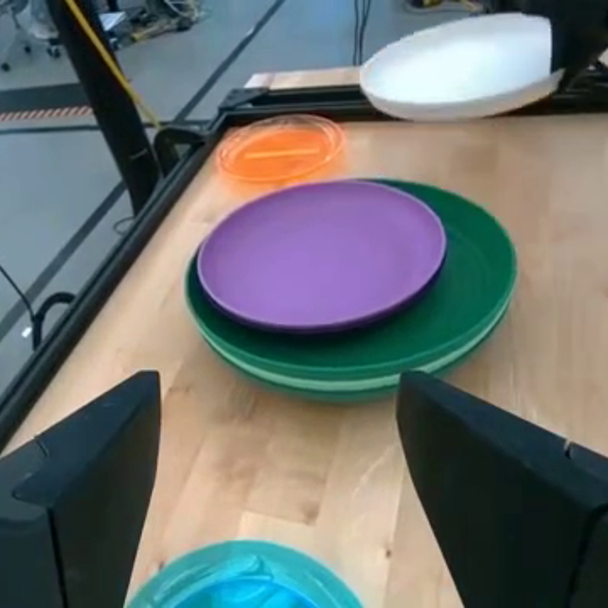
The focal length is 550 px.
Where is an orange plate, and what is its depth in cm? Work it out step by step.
Pixel: (282, 146)
Endpoints: (218, 149), (342, 149)
Span in the image = 342 - 218 = 124 px
True span ~ 15.8 cm
Depth = focal length * true span / span in the image = 550 * 15.8 / 124 = 70.1 cm
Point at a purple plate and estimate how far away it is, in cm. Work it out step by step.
Pixel: (320, 255)
Endpoints: (198, 267), (445, 245)
Span in the image = sqrt((445 - 198)**2 + (267 - 245)**2) = 248 px
True span ~ 18.8 cm
Depth = focal length * true span / span in the image = 550 * 18.8 / 248 = 41.7 cm
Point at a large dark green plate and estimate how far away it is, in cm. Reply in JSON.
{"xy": [365, 353], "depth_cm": 36.1}
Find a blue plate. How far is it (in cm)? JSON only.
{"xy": [242, 573], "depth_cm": 31.2}
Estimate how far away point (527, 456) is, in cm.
7.0
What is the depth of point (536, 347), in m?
0.392
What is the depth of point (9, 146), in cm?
327.1
